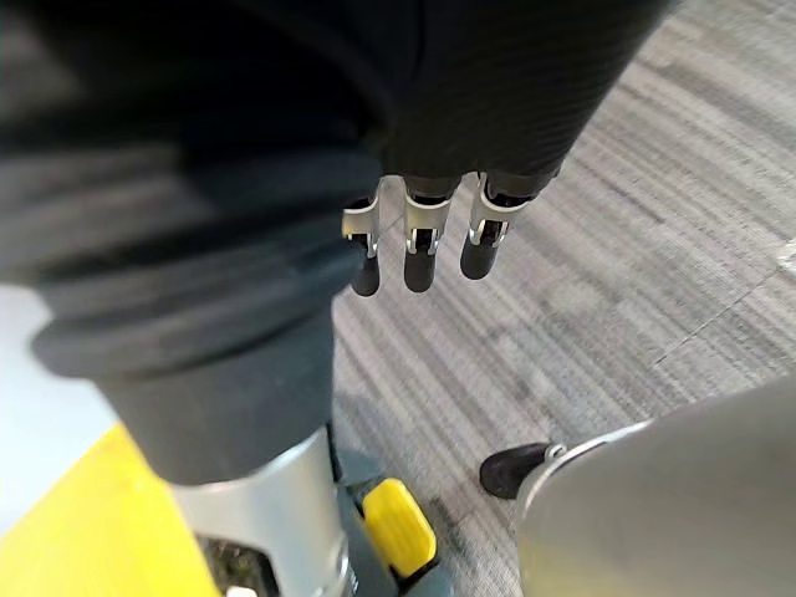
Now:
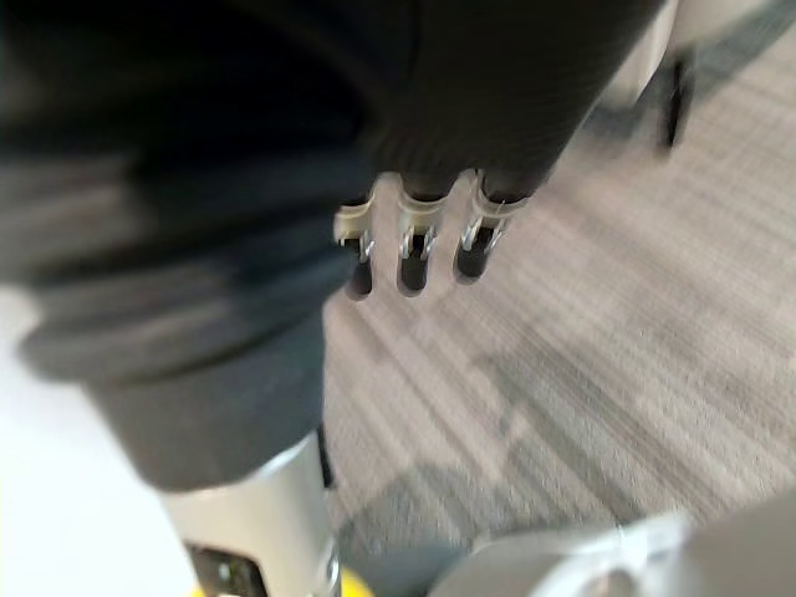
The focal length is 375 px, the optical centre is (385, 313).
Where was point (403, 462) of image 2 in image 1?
hidden
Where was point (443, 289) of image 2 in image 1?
hidden
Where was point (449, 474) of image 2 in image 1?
[353, 399]
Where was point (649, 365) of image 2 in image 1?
[508, 309]
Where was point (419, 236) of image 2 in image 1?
on the gripper
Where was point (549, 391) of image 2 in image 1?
[432, 331]
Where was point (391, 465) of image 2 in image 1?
hidden
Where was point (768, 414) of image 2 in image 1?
[588, 347]
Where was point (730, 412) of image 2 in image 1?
[561, 345]
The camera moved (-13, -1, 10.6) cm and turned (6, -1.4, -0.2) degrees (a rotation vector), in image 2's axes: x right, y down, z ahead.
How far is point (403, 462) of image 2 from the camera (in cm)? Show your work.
In image 1: hidden, so can't triangulate
Depth by eye ≈ 55.5 cm
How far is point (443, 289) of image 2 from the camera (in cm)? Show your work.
In image 1: hidden, so can't triangulate
Depth by eye ≈ 63.2 cm
